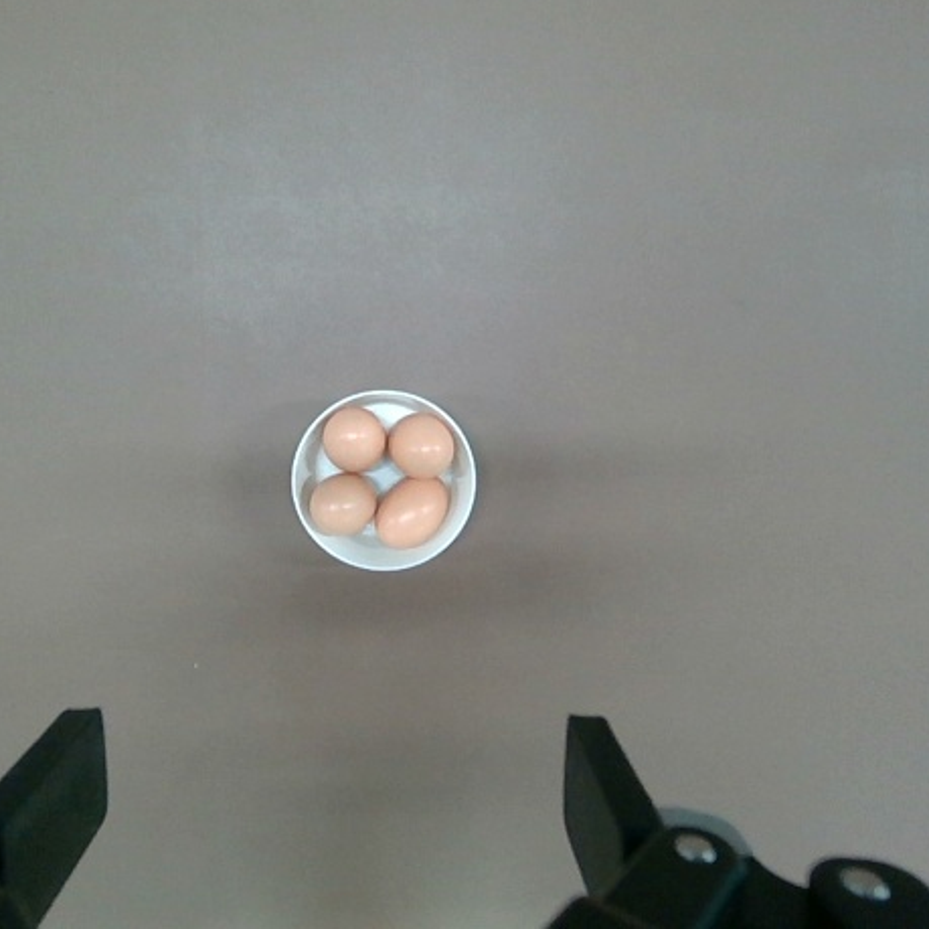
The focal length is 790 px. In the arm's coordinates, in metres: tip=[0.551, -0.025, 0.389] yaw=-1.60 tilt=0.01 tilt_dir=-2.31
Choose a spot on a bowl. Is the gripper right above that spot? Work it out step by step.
Bowl: pixel (363, 549)
Spot straight below the gripper: (366, 471)
Gap right in the image ≈ -0.003 m
Gap up in the image ≈ -0.055 m
Image right, in the arm's axes = (cos(yaw), sin(yaw)) = (cos(-1.60), sin(-1.60)) = (-0.029, -1.000)
Image up, in the arm's axes = (-sin(yaw), cos(yaw)) = (1.000, -0.029)
Move = gap right · image right + gap up · image up = -0.003 · (-0.029, -1.000) + (-0.055) · (1.000, -0.029) = (-0.055, 0.005) m
Target = tip + move = (0.551, -0.025) + (-0.055, 0.005) = (0.496, -0.020) m
Distance to move = √((-0.055)² + 0.005²) = 0.055 m
Lined up (within 0.02 m)? 0.055 ≥ 0.02, so no
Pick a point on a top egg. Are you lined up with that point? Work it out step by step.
Top egg: pixel (355, 432)
Spot straight below the gripper: (366, 471)
Gap right in the image ≈ -0.007 m
Gap up in the image ≈ 0.026 m
Image right, in the arm's axes = (cos(yaw), sin(yaw)) = (cos(-1.60), sin(-1.60)) = (-0.029, -1.000)
Image up, in the arm's axes = (-sin(yaw), cos(yaw)) = (1.000, -0.029)
Move = gap right · image right + gap up · image up = -0.007 · (-0.029, -1.000) + 0.026 · (1.000, -0.029) = (0.026, 0.006) m
Target = tip + move = (0.551, -0.025) + (0.026, 0.006) = (0.577, -0.019) m
Distance to move = √(0.026² + 0.006²) = 0.027 m
Lined up (within 0.02 m)? 0.027 ≥ 0.02, so no
